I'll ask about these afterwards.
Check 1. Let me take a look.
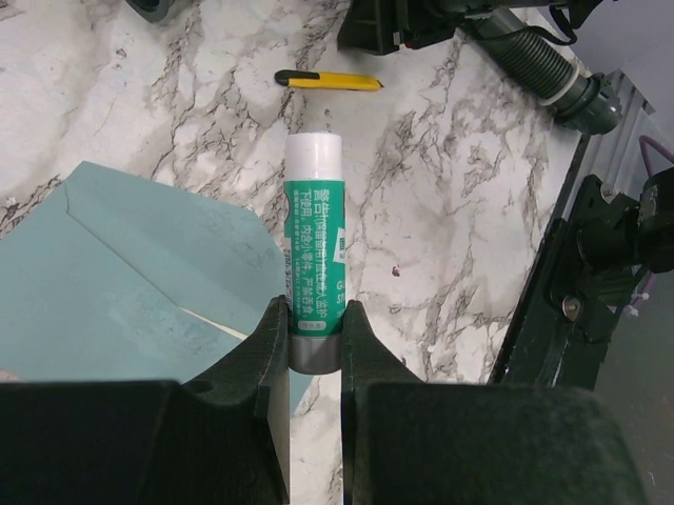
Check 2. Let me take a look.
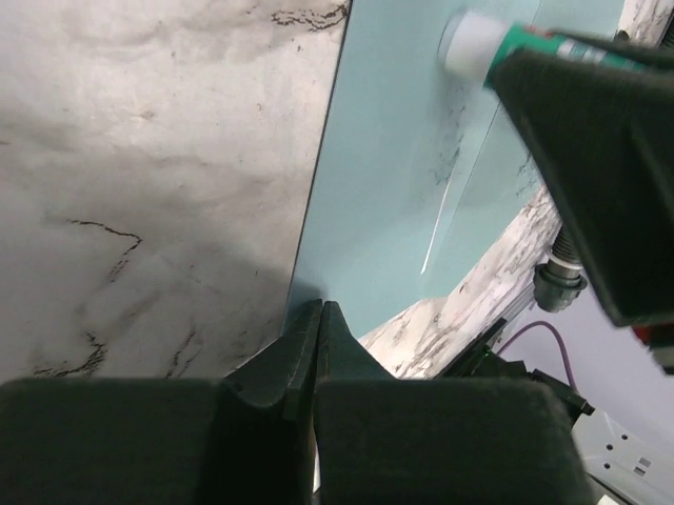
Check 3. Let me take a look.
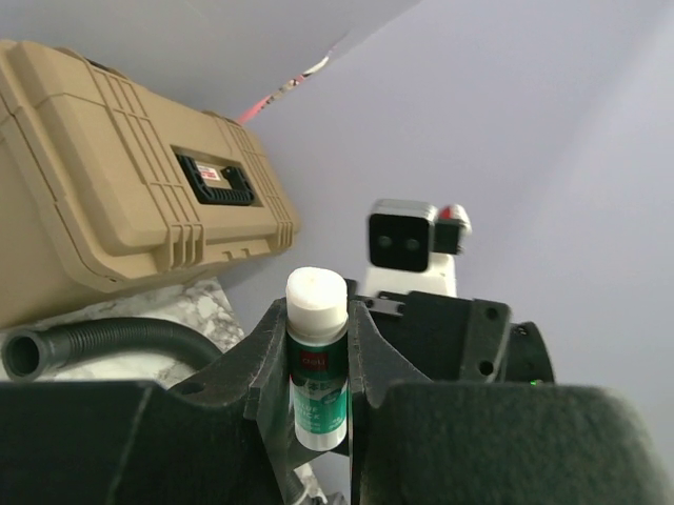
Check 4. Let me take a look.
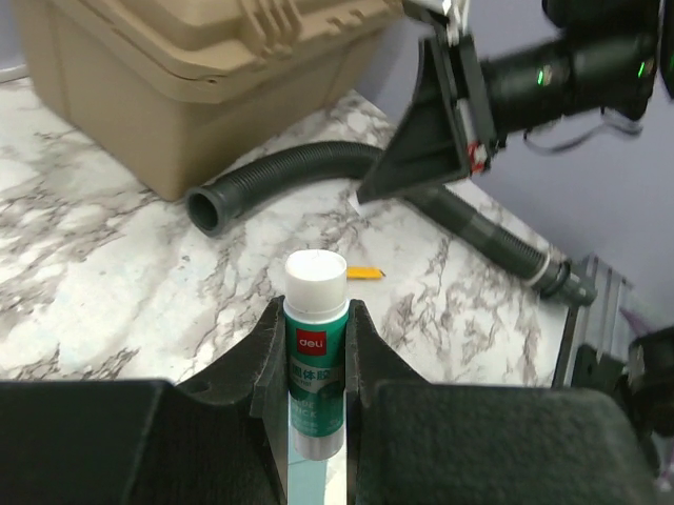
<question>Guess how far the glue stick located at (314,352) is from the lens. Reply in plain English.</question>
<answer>Depth: 0.119 meters.</answer>
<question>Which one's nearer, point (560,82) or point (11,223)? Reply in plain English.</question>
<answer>Looks like point (560,82).</answer>
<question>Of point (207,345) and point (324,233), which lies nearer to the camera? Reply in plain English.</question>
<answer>That's point (207,345).</answer>
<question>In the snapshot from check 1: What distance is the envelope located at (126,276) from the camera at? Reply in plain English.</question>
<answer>The depth is 0.275 meters.</answer>
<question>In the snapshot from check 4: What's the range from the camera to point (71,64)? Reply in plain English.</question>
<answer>That's 0.375 meters.</answer>
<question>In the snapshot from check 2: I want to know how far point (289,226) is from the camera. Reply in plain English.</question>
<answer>Point (289,226) sits about 0.117 meters away.</answer>
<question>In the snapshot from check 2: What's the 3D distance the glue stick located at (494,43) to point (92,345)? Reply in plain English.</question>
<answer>Best guess: 0.128 meters.</answer>
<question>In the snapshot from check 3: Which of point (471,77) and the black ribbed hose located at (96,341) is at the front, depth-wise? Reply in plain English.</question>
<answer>That's the black ribbed hose located at (96,341).</answer>
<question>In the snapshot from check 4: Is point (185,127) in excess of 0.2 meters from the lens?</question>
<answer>yes</answer>
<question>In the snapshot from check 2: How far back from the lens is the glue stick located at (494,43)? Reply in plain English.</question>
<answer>Roughly 0.115 meters from the viewpoint.</answer>
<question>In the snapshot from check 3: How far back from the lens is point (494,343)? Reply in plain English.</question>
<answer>About 0.213 meters.</answer>
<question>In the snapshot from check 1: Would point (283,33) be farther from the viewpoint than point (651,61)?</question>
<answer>no</answer>
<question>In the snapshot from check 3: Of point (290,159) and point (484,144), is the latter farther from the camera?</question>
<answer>no</answer>
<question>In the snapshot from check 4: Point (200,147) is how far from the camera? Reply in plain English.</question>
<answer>0.397 meters from the camera.</answer>
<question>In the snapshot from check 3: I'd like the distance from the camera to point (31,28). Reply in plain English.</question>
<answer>0.431 meters.</answer>
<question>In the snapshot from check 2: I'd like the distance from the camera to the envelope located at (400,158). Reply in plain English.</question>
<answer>Around 0.142 meters.</answer>
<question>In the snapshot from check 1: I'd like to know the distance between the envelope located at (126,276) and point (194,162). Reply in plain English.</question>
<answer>About 0.097 meters, straight-line.</answer>
